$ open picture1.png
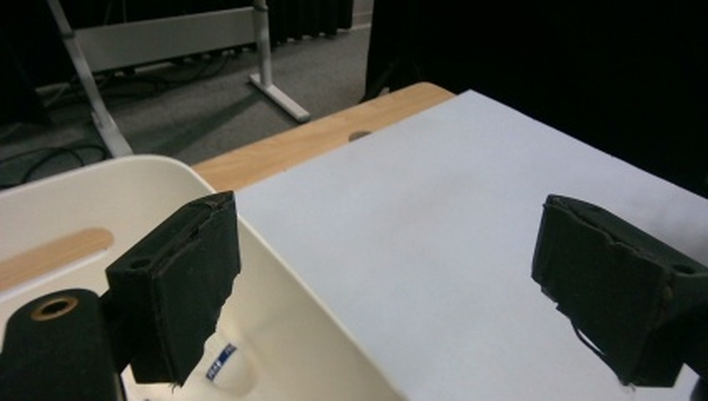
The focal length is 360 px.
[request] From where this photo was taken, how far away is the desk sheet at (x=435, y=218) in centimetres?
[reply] ~40.6 cm
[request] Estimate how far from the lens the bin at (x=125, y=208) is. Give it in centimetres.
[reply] ~21.8 cm
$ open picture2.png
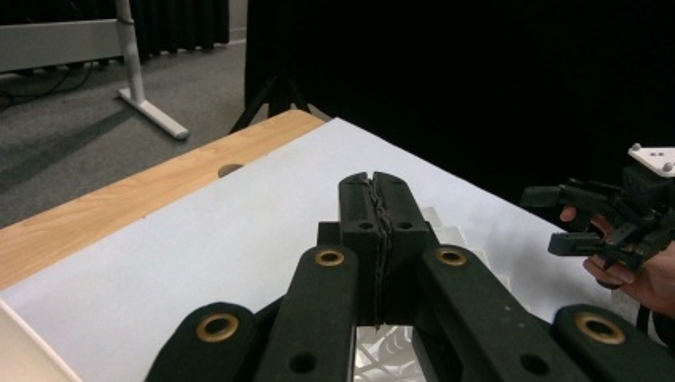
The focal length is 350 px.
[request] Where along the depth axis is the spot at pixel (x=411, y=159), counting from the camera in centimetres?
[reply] ~61.0 cm
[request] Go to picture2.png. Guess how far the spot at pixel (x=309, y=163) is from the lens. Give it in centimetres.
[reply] ~53.9 cm
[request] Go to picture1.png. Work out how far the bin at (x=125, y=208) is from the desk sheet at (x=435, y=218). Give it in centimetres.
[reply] ~29.6 cm
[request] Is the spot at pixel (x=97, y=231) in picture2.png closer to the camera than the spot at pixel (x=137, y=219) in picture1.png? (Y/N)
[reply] N
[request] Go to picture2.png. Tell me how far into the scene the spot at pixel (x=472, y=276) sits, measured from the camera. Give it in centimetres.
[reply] ~6.8 cm
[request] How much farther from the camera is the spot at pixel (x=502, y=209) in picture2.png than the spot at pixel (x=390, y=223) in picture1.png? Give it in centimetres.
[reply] 15.5 cm
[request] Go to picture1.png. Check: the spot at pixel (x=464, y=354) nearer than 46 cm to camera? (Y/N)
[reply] Y
